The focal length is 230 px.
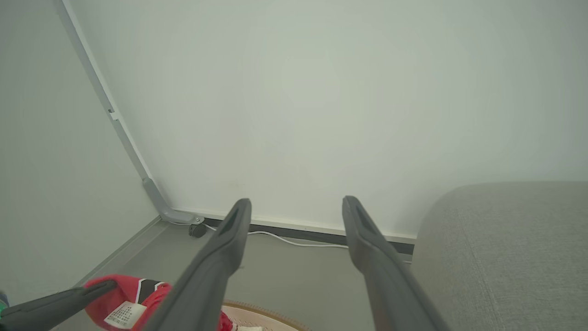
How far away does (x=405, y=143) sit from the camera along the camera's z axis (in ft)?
1.748

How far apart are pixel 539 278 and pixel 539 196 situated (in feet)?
0.548

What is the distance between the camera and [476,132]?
472 mm

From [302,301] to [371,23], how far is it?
26.61 inches

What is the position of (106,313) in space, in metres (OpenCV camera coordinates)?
(-0.196, 0.136, 0.226)

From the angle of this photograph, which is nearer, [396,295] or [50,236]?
[396,295]

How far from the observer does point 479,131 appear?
0.468m

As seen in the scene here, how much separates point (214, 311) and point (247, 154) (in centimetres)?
66.3

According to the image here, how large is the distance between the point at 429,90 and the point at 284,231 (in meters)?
0.611

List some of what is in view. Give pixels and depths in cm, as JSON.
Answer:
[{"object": "clothing", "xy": [126, 290], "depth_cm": 23.3}, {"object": "seat", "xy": [505, 253], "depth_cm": 25.6}]

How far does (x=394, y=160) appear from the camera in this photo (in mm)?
565

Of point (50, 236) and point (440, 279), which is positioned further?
point (50, 236)

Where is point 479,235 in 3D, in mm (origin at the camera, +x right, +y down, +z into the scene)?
(249, 69, 295)

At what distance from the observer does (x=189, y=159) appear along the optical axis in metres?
0.804

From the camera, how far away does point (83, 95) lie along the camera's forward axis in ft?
2.217

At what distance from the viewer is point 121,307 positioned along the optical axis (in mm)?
230

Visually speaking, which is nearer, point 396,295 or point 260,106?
point 396,295

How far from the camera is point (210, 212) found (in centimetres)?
93.3
